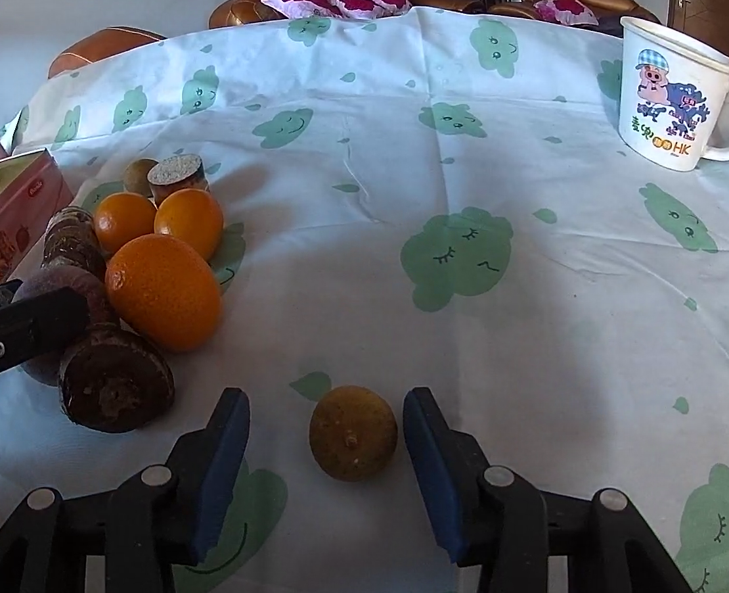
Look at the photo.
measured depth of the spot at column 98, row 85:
35.6 cm
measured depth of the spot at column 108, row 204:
17.9 cm
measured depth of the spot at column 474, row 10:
274.6 cm
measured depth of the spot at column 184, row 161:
20.6 cm
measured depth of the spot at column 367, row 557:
9.6 cm
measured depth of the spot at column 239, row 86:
33.9 cm
